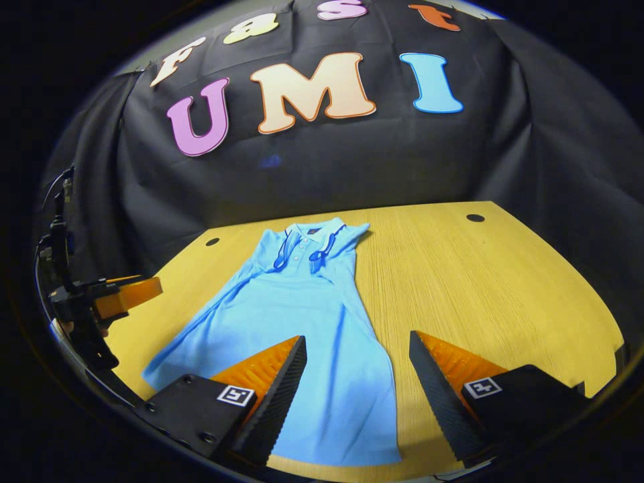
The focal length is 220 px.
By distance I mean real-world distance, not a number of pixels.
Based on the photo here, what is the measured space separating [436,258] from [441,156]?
399 mm

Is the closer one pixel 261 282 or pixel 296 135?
pixel 261 282

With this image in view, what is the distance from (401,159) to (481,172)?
291 millimetres

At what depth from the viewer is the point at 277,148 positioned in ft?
1.95

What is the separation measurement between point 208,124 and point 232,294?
60.0cm

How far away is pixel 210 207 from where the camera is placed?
75.2 cm

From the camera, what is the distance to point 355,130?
21.18 inches

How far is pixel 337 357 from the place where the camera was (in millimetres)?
236

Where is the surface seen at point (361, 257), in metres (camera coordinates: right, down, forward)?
(0.082, 0.038, 0.433)

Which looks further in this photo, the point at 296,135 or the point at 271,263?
the point at 296,135

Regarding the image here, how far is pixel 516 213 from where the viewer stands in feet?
1.83

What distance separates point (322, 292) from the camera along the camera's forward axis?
35.7 centimetres

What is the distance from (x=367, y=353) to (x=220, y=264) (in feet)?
1.50

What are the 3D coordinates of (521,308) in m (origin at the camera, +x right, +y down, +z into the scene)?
(0.297, 0.116, 0.202)

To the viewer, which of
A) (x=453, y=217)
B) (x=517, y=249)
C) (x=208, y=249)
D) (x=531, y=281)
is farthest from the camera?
(x=208, y=249)

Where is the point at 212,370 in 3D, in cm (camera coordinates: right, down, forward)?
(-17.7, 21.5, 23.6)

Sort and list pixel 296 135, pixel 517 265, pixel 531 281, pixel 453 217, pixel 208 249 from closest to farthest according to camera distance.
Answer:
pixel 531 281, pixel 517 265, pixel 453 217, pixel 296 135, pixel 208 249

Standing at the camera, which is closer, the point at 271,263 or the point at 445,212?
the point at 271,263

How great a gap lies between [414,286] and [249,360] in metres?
0.29

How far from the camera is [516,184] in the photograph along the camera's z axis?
0.51 m

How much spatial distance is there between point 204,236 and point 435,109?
95.6 centimetres

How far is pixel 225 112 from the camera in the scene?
502mm

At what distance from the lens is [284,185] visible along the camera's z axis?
0.67m
